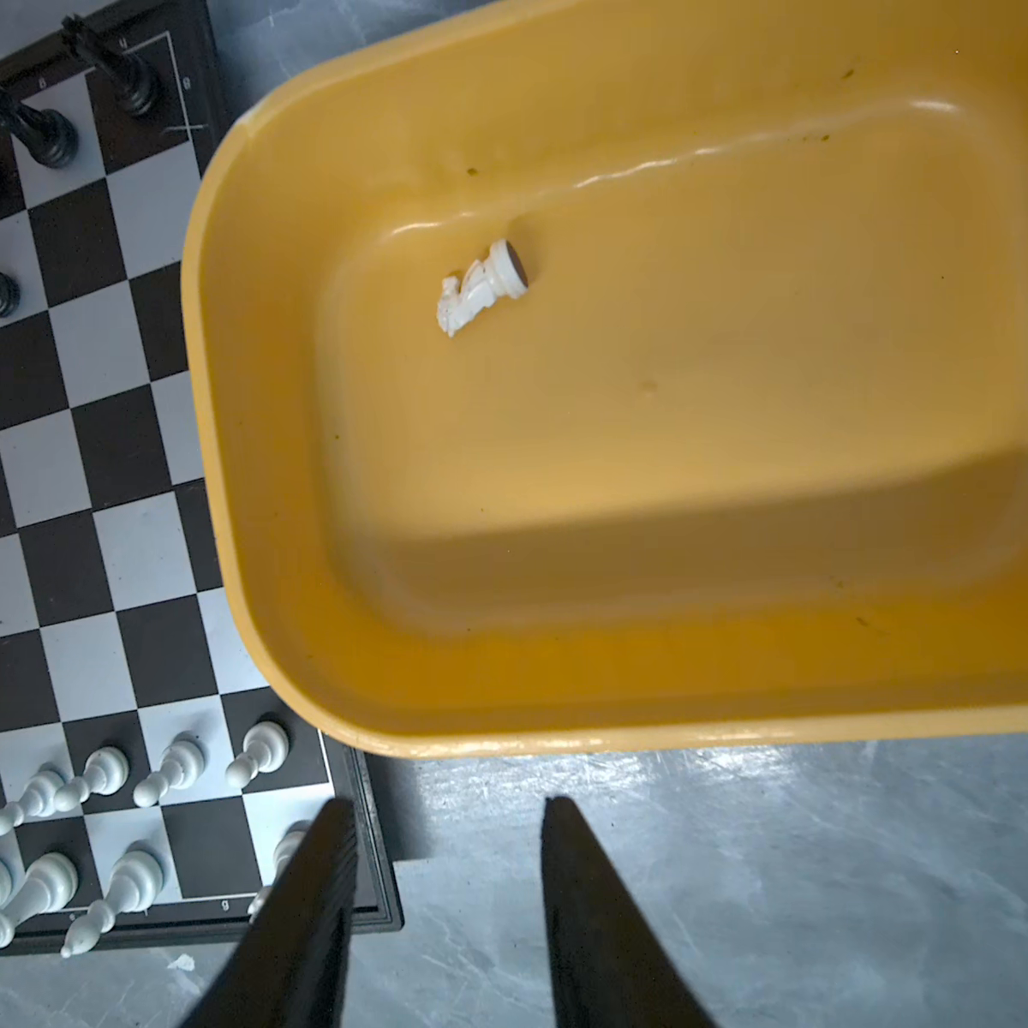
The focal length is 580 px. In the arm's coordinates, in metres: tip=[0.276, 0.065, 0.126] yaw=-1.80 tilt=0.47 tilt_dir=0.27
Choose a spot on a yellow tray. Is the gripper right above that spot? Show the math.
Yellow tray: at (267, 551)
Where the gripper would land: (501, 671)
Error right in the image: about -0.066 m
Error up in the image: about 0.033 m
Image right, in the arm's axes = (cos(yaw), sin(yaw)) = (cos(-1.80), sin(-1.80)) = (-0.227, -0.974)
Image up, in the arm's axes = (-sin(yaw), cos(yaw)) = (0.974, -0.227)
Move = error right * image right + error up * image up = -0.066 * (-0.227, -0.974) + 0.033 * (0.974, -0.227) = (0.047, 0.057) m
Goal = tip + move = (0.276, 0.065) + (0.047, 0.057) = (0.323, 0.122) m
Distance to move = sqrt(0.047^2 + 0.057^2) = 0.074 m
Lined up (within 0.02 m)? 0.074 >= 0.02, so no
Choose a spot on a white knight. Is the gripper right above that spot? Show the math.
White knight: at (480, 288)
Where the gripper would land: (501, 671)
Error right in the image: about -0.011 m
Error up in the image: about 0.109 m
Image right, in the arm's axes = (cos(yaw), sin(yaw)) = (cos(-1.80), sin(-1.80)) = (-0.227, -0.974)
Image up, in the arm's axes = (-sin(yaw), cos(yaw)) = (0.974, -0.227)
Move = error right * image right + error up * image up = -0.011 * (-0.227, -0.974) + 0.109 * (0.974, -0.227) = (0.109, -0.014) m
Goal = tip + move = (0.276, 0.065) + (0.109, -0.014) = (0.385, 0.051) m
Distance to move = sqrt(0.109^2 + (-0.014)^2) = 0.110 m
Lined up (within 0.02 m)? 0.110 >= 0.02, so no
